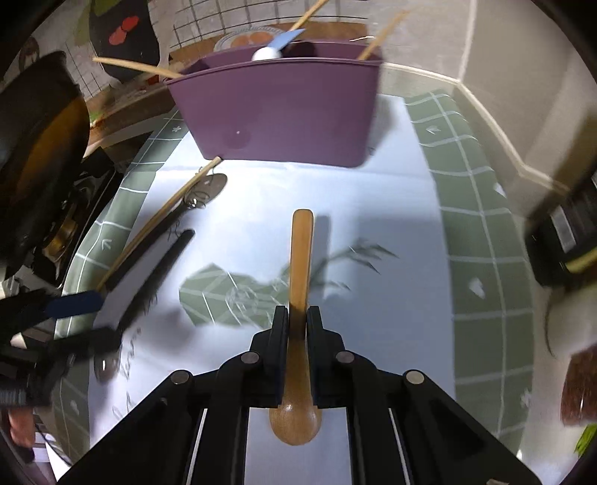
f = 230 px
Distance of the wooden spoon seen at (302, 254) from the lens? I need it in cm. No need to be exact.
Answer:
It's about 14 centimeters away.
Distance of the purple utensil holder seen at (284, 108) from the lens? I need it in cm. No need to be exact.
Answer:
It's about 16 centimeters away.
Distance of the spot at pixel (455, 287) from the lens? I need it in cm. No need to be exact.
Answer:
It's about 14 centimeters away.
Distance of the spot at pixel (132, 338) from the lens? I need it in cm. No need to be exact.
Answer:
It's about 14 centimeters away.
Distance of the spot at pixel (345, 230) from the lens? I need it in cm. No need to be exact.
Answer:
It's about 17 centimeters away.
